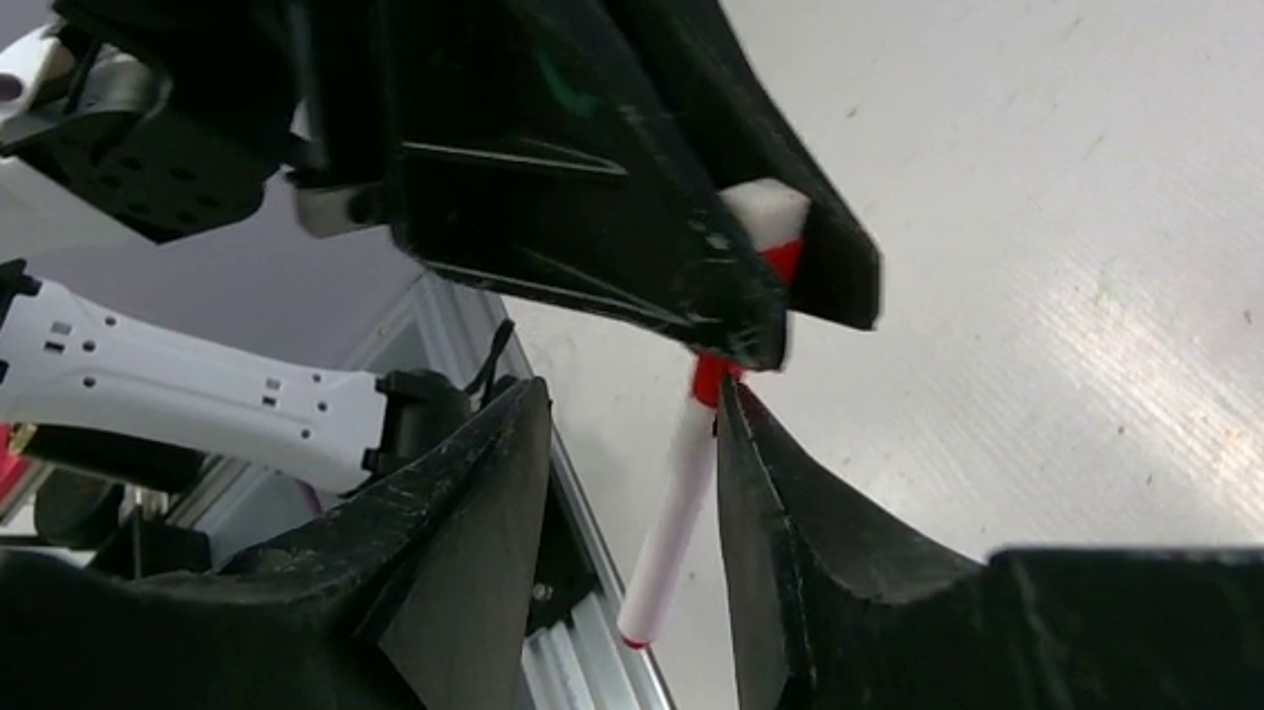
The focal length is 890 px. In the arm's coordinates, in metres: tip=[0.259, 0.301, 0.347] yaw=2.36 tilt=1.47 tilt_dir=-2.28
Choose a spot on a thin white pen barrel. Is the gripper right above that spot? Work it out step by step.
Thin white pen barrel: pixel (695, 451)
Spot straight below the gripper: (689, 432)
Gap right in the picture ≈ -0.002 m
Gap up in the picture ≈ -0.002 m
Picture right, in the arm's axes = (cos(yaw), sin(yaw)) = (cos(2.36), sin(2.36)) = (-0.710, 0.704)
Picture up, in the arm's axes = (-sin(yaw), cos(yaw)) = (-0.704, -0.710)
Move = gap right × picture right + gap up × picture up = -0.002 × (-0.710, 0.704) + (-0.002) × (-0.704, -0.710) = (0.003, 0.000) m
Goal = tip + move = (0.259, 0.301) + (0.003, 0.000) = (0.262, 0.301) m
Length of the move = √(0.003² + 0.000²) = 0.003 m
Lined up (within 0.02 m)? 0.003 < 0.02, so yes
